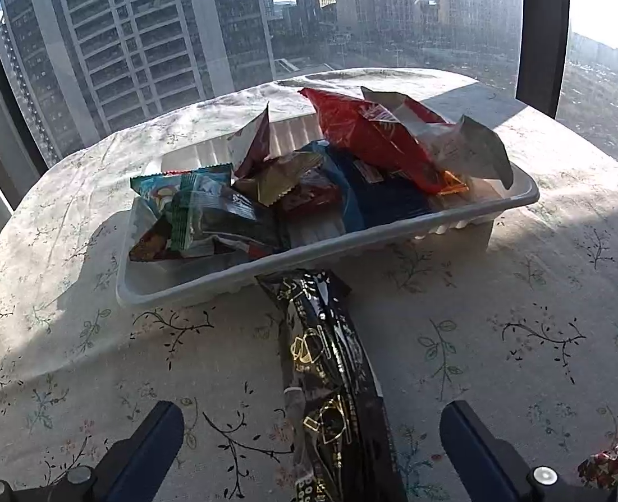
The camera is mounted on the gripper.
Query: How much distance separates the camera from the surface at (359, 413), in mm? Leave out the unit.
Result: 105
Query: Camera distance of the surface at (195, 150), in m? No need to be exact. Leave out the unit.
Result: 0.30
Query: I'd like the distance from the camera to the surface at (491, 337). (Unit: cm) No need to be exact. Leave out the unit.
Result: 15
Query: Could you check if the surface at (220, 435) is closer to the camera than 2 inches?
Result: no
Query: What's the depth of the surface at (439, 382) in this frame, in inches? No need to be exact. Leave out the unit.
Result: 6
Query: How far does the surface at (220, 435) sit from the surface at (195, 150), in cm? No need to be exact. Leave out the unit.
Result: 26
